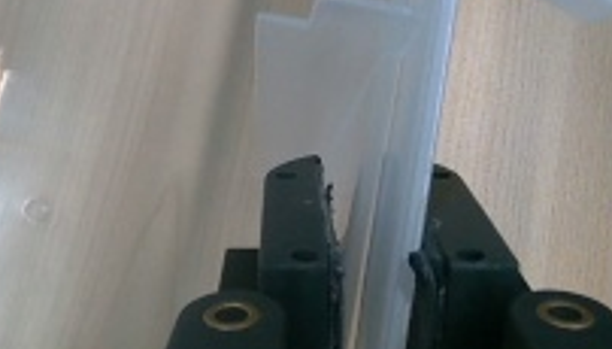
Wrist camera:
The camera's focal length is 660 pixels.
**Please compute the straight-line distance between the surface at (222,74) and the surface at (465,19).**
2.8 in.

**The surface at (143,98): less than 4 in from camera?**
No.

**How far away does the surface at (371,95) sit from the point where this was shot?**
3.3 in.

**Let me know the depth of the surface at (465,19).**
7.6 in.

